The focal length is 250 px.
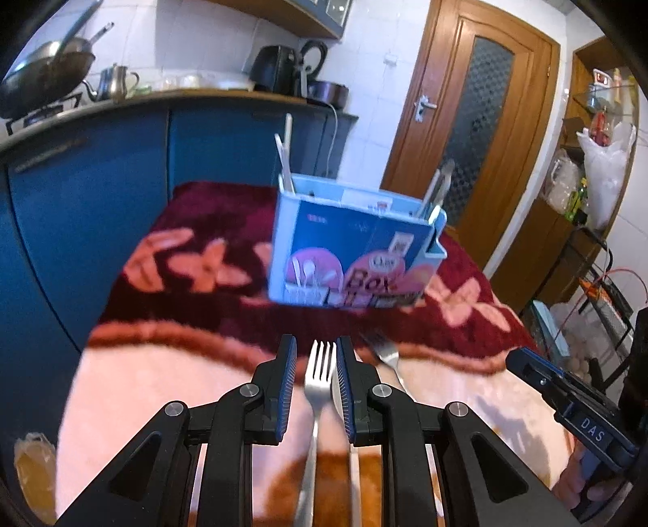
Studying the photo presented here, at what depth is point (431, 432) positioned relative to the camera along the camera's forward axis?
0.064 m

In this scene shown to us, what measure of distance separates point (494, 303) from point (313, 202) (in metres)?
0.386

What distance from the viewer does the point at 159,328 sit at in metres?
0.191

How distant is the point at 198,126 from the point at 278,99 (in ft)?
1.043

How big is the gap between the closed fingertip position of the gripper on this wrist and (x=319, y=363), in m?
0.079

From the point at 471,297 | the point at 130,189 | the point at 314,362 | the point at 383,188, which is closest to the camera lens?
the point at 314,362

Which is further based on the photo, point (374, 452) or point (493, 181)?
point (493, 181)

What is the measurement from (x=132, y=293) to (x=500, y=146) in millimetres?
1676

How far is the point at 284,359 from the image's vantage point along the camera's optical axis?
3.91 inches

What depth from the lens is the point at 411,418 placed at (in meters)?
0.063

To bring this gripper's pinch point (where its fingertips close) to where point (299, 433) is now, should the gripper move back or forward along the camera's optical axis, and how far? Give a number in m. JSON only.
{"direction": "forward", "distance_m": 0.024}

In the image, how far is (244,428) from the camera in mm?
61

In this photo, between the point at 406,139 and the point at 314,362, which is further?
the point at 406,139

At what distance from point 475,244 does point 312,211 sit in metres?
1.570

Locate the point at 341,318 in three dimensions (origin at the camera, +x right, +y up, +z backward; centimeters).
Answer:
(2.3, -4.1, -25.3)

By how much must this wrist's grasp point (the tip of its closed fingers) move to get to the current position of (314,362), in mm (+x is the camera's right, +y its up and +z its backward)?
(-3, -36, -71)

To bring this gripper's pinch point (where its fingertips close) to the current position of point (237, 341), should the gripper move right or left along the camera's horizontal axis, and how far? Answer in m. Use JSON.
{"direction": "left", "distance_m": 0.070}

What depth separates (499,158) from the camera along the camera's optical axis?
3.451ft

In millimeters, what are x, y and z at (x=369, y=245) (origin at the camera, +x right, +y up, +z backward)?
(44, 28, -214)

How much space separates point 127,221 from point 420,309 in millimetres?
590

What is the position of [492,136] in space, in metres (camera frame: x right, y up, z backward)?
(1.003, 0.810, -1.011)

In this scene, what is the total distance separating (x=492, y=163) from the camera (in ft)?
3.577

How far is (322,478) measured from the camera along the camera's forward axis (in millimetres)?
130

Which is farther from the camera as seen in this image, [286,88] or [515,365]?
[286,88]

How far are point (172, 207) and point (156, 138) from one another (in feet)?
0.705

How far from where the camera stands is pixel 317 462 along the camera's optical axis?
13.9 cm

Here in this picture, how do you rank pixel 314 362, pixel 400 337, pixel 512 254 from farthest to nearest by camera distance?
pixel 512 254
pixel 400 337
pixel 314 362
